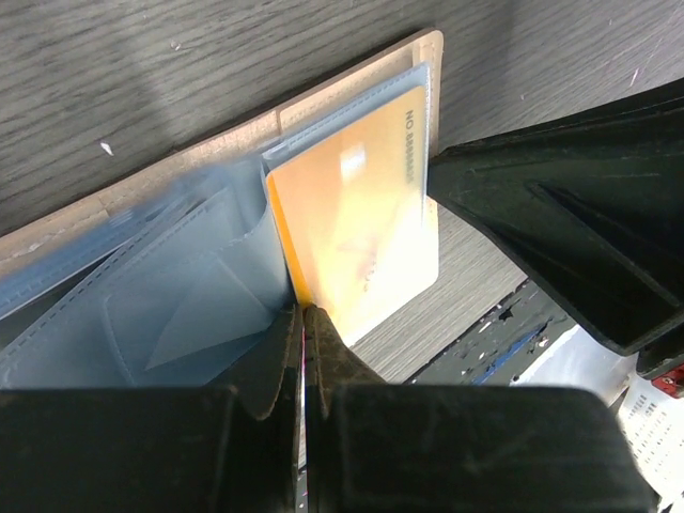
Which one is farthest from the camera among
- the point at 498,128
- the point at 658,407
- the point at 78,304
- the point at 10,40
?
the point at 658,407

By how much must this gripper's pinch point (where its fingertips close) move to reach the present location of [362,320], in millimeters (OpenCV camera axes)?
(22, 5, 24)

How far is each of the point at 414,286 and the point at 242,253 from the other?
0.292 feet

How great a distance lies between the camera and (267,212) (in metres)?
0.119

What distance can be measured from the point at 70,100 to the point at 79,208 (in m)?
0.022

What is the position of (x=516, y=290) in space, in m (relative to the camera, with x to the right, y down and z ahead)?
(0.102, 0.020, 0.278)

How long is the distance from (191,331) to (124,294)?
0.074ft

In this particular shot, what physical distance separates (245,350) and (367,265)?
1.95 inches

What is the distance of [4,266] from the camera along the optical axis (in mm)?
86

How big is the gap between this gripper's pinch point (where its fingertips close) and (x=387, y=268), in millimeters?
38

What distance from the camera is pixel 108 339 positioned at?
10.5 cm

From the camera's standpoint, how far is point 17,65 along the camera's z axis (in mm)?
75

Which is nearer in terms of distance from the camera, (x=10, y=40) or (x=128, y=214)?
(x=10, y=40)

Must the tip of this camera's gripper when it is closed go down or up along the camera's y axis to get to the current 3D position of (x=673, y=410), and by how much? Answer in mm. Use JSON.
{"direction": "down", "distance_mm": 178}

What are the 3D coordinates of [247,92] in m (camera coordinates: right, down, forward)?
(-0.022, -0.038, 0.106)

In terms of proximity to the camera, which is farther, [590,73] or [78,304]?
[590,73]

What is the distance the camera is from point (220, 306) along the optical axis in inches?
4.80

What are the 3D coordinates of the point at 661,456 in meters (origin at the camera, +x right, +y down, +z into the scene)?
(0.440, 0.278, 0.666)

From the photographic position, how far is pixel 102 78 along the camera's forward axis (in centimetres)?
8.4

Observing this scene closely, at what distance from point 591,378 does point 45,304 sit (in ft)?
1.932

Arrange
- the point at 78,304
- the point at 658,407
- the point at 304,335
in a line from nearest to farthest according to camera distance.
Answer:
the point at 78,304
the point at 304,335
the point at 658,407

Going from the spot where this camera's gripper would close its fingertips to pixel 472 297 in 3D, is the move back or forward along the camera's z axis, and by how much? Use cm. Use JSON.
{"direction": "forward", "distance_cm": 9.3}

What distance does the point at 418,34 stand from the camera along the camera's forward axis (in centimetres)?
13.0

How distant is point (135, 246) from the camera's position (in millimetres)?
100

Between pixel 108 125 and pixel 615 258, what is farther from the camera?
pixel 615 258

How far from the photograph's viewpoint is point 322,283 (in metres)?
0.143

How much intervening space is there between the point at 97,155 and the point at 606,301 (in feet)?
0.465
